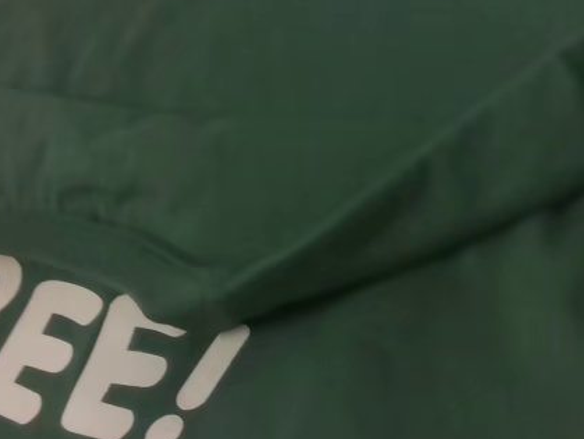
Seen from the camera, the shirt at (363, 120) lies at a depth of 32 cm.
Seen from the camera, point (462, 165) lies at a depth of 28 cm.
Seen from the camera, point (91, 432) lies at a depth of 29 cm.
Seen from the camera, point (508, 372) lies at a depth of 24 cm.
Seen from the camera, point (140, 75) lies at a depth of 38 cm.
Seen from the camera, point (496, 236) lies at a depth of 27 cm.
